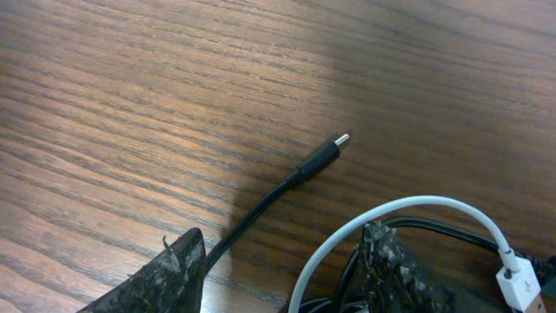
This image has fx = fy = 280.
Only counting the approach direction, the white connector @ (518, 283) is forward of the fingertip plane by 0.7 centimeters.
In the eye-in-hand camera, the up/down gap between the gripper's aim and the white connector @ (518, 283) is 1.9 centimeters down.
Measured against the claw, the white connector @ (518, 283) lies right.
